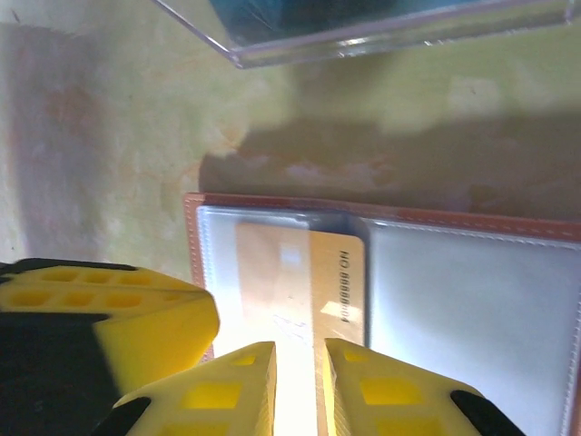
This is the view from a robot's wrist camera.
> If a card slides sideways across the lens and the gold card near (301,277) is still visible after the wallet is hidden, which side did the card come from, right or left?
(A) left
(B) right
(B)
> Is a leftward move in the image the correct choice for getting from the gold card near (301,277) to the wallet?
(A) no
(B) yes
(A)
